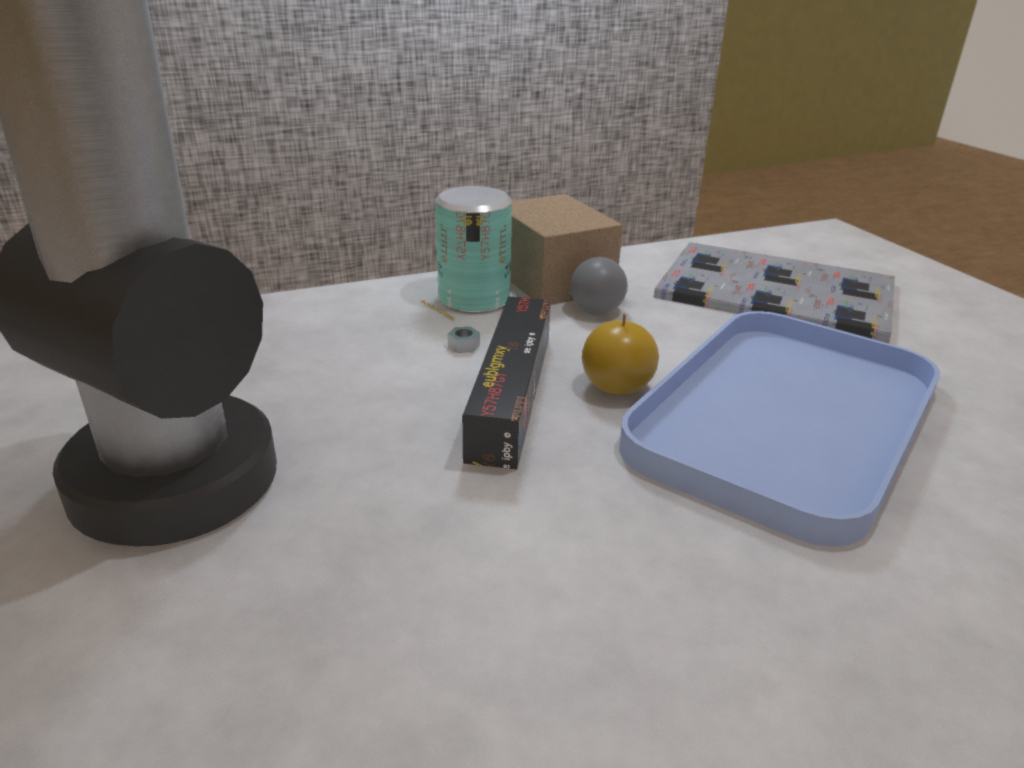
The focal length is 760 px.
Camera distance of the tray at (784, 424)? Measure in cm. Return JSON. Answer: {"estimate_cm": 59.3}
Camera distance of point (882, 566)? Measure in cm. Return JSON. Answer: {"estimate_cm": 46.4}
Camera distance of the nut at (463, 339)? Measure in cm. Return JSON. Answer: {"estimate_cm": 68.2}
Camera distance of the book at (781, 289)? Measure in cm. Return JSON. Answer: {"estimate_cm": 80.2}
